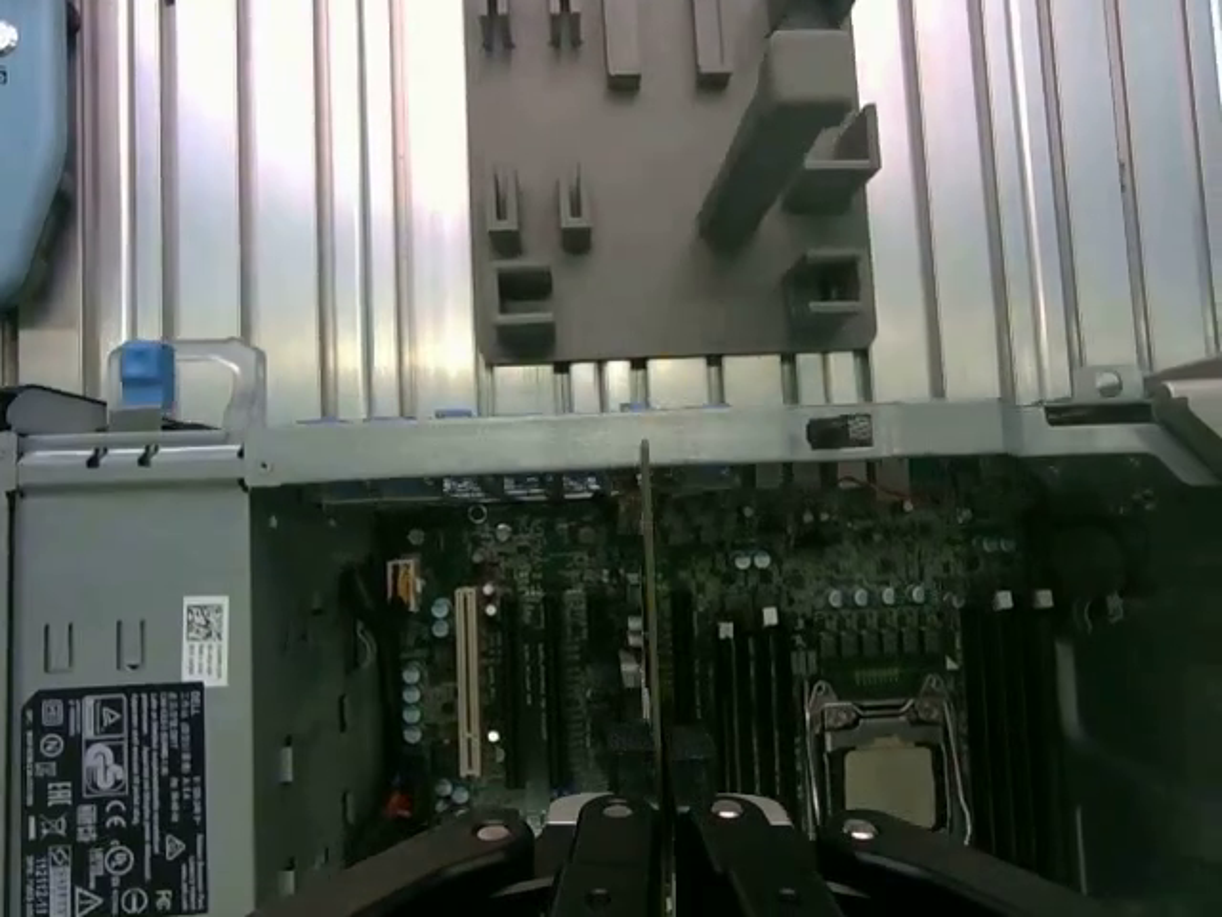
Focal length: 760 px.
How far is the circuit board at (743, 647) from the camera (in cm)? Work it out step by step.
Real size ≈ 27.3 cm
Edges: (400, 647), (961, 647)
Apparent size = 961 − 400 = 561 px
Depth = focal length × real size / apparent size = 760 × 27.3 / 561 = 37.0 cm
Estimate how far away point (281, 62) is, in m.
0.395
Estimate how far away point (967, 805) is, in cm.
36.3
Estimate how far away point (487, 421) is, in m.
0.216
